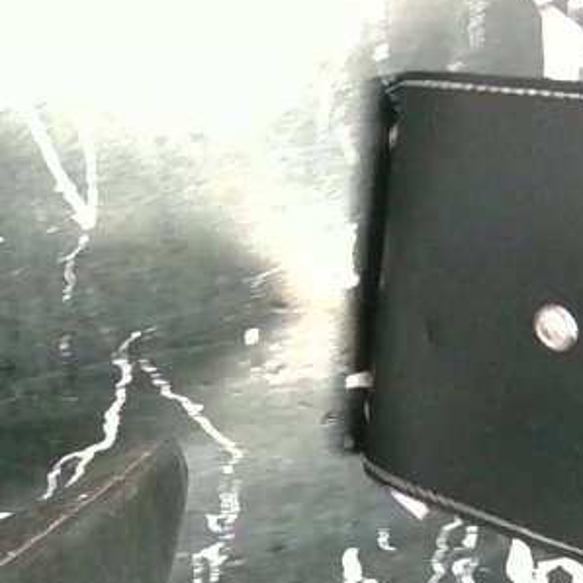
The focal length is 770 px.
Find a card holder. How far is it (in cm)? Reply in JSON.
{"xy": [538, 204], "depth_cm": 16.8}
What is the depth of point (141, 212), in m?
0.17
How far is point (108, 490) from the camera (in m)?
0.11
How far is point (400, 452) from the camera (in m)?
0.20
